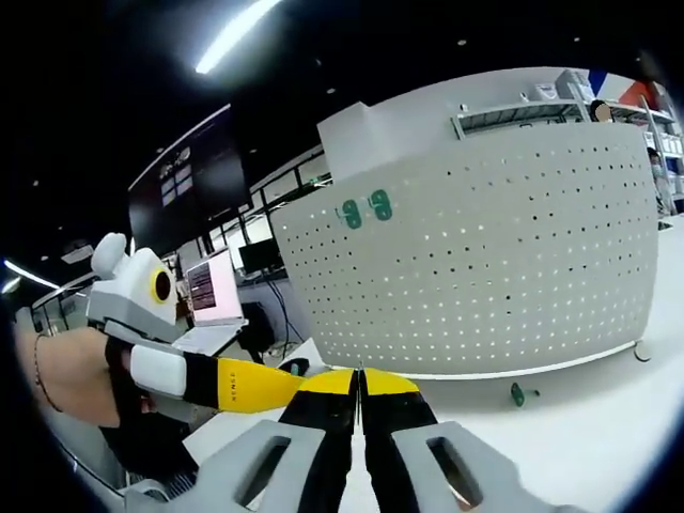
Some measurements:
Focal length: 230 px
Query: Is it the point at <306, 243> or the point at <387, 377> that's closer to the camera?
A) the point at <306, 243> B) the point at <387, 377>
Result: B) the point at <387, 377>
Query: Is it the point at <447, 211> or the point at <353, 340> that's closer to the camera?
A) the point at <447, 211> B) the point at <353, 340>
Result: A) the point at <447, 211>
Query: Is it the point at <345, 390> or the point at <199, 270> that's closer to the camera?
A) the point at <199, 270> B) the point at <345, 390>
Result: B) the point at <345, 390>
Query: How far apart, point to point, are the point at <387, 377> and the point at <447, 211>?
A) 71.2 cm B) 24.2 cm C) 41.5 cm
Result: B) 24.2 cm
